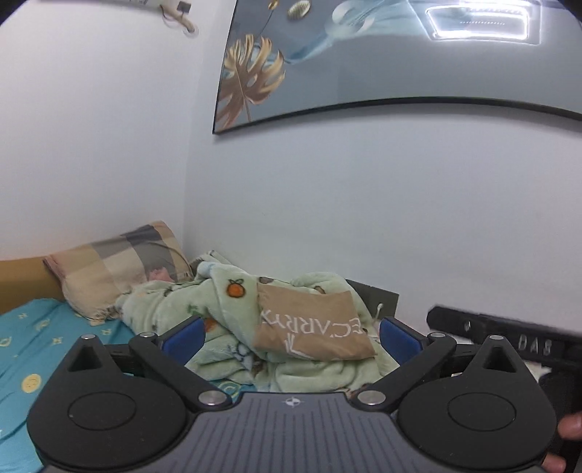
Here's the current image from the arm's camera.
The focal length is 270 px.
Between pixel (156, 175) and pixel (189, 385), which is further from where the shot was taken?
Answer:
pixel (156, 175)
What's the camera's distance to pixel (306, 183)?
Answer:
85.9 centimeters
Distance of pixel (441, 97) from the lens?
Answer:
52.3 centimeters
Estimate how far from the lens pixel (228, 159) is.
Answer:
111.8 centimeters
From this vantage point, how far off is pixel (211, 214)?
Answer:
124.1 centimeters
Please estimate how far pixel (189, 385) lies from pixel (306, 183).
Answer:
84.1 centimeters
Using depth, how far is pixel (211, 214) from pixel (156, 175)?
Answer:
40.8 centimeters
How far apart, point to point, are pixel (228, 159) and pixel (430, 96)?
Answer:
85.6 centimeters
